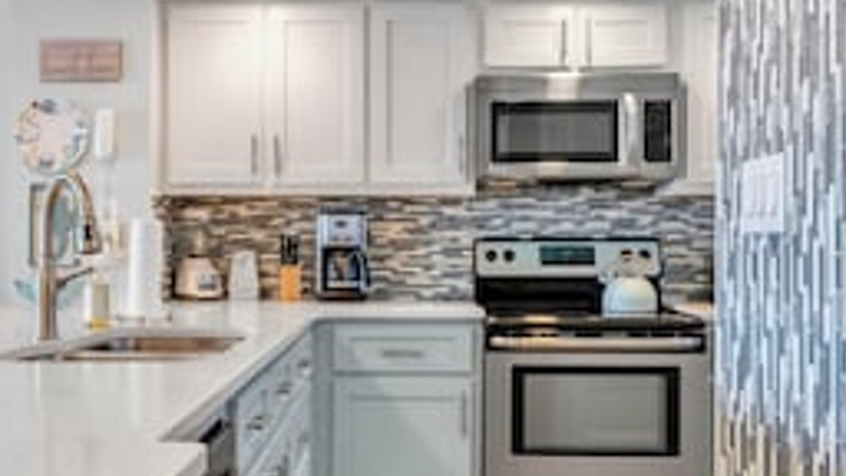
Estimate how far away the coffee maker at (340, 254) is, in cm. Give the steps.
Opposite edges: (343, 209), (343, 299)
True size: about 34.8 cm
Size in pixels = 299 - 209 = 90 px
Focal length: about 1110 px
Distance from the camera = focal length * true size / size in pixels = 1110 * 34.8 / 90 = 429.2 cm
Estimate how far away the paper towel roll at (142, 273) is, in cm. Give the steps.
Opposite edges: (148, 214), (141, 320)
True size: about 31.8 cm
Size in pixels = sqrt((148 - 141)^2 + (320 - 214)^2) = 106 px
Distance from the camera = focal length * true size / size in pixels = 1110 * 31.8 / 106 = 333.0 cm
